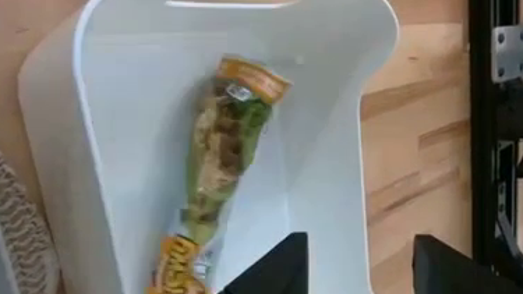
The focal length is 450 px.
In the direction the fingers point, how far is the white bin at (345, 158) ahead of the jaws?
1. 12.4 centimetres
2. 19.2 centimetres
1
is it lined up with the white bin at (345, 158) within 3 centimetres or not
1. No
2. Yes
2
